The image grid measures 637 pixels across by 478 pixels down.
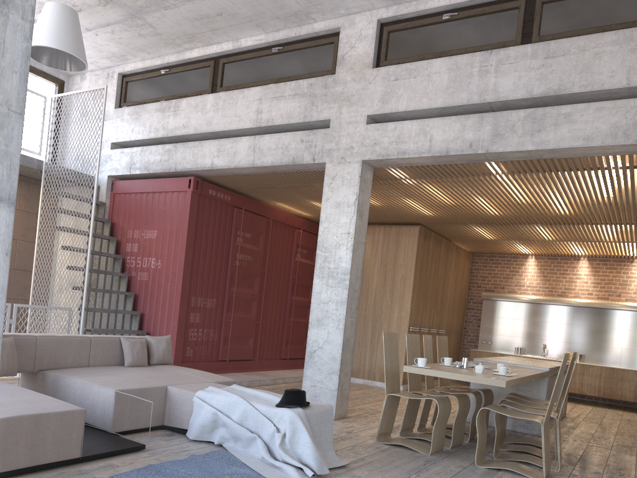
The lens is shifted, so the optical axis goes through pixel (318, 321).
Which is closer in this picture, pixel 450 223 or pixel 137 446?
pixel 137 446

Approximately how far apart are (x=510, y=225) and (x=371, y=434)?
560cm

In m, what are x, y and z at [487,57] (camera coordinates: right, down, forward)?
(1.86, -2.91, 6.01)

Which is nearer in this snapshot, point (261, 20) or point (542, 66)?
point (542, 66)

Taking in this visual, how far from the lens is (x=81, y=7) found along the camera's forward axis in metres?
7.46

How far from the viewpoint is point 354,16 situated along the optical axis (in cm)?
691

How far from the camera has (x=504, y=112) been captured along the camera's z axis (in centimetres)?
589

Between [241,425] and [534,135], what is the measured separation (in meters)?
4.21

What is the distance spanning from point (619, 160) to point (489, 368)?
108 inches

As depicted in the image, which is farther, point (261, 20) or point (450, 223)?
point (450, 223)

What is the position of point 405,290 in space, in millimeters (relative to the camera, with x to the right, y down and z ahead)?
(1692, -586, 10560)

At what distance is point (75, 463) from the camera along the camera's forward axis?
13.4 ft

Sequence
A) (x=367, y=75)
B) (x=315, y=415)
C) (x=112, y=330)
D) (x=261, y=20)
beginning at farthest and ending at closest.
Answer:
(x=112, y=330)
(x=261, y=20)
(x=367, y=75)
(x=315, y=415)

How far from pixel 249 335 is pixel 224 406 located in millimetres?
5029

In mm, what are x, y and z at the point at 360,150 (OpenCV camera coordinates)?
(522, -2124, 6781)

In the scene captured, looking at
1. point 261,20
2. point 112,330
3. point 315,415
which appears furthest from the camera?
point 112,330

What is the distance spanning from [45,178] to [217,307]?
365 centimetres

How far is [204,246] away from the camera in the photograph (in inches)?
345

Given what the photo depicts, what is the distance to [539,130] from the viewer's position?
5700mm

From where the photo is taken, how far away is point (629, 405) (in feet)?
39.4

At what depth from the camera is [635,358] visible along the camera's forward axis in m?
11.6

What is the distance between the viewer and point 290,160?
7.32m

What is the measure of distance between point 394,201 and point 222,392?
5147 mm
